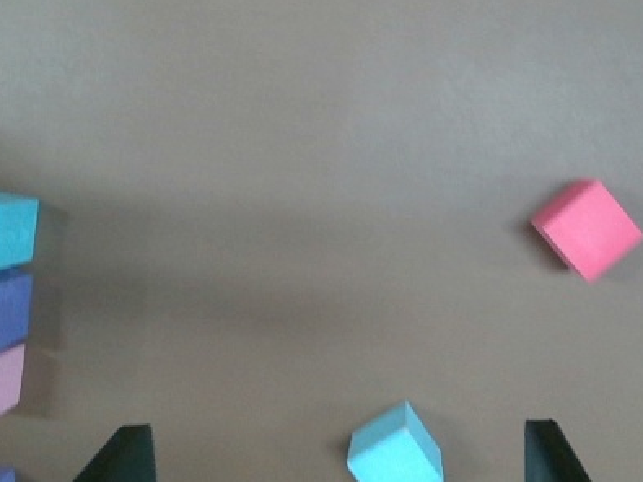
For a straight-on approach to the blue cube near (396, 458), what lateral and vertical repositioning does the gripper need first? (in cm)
Right by 2.5 cm, down by 19.9 cm.
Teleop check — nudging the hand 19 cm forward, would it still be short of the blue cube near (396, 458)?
Yes.
